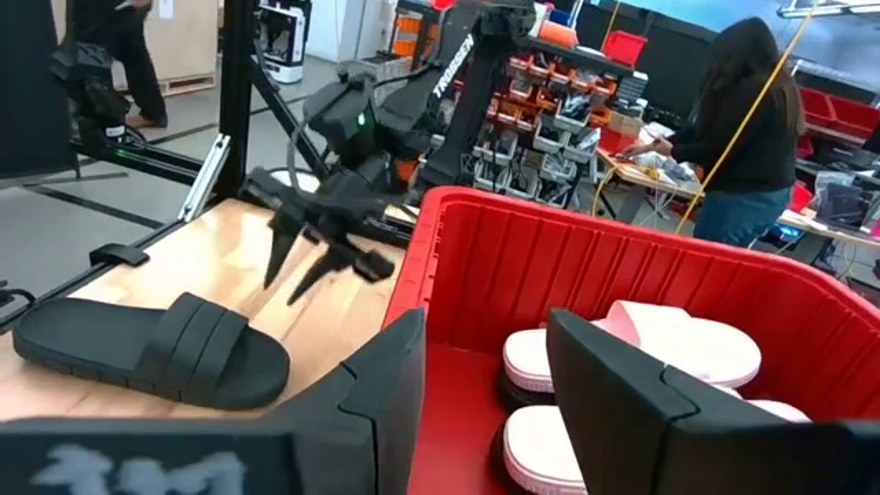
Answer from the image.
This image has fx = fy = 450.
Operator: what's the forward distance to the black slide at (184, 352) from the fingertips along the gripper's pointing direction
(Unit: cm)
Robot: About 23.2 cm.
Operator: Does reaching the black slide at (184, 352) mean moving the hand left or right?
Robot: Going by the photo, left.
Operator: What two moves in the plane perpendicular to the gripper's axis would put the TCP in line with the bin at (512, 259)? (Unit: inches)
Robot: The alignment correction needed for the bin at (512, 259) in the end effector's frame is 2.7 in to the right and 5.3 in down.
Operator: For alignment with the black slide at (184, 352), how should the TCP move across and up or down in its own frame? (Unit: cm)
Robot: It's 23.5 cm to the left and 16.3 cm down in the gripper's frame.
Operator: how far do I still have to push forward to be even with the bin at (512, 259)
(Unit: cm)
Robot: Approximately 38.4 cm.
